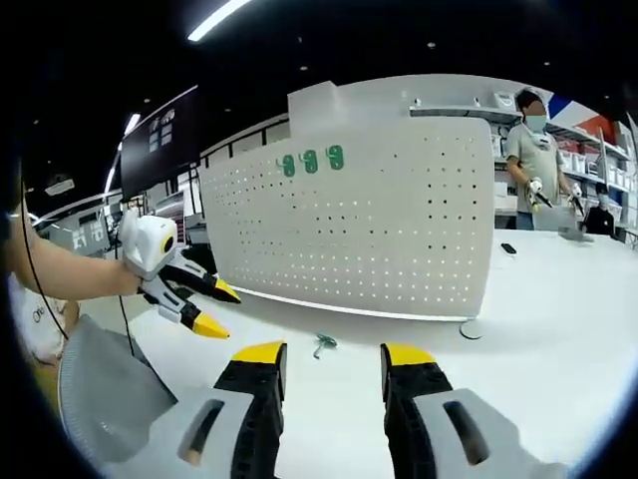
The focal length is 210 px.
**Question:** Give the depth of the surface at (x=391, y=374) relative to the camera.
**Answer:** Around 71 mm.

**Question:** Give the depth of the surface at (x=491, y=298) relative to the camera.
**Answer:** Around 379 mm.

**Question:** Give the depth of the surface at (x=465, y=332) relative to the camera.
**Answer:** Around 308 mm.

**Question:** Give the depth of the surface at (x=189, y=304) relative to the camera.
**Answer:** Around 216 mm.

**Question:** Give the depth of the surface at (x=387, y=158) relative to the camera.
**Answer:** Around 317 mm.

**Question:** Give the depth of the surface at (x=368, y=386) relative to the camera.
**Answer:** Around 248 mm.

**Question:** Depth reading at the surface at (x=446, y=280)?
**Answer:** Around 337 mm.

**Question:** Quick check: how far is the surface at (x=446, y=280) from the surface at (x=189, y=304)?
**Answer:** Around 404 mm.

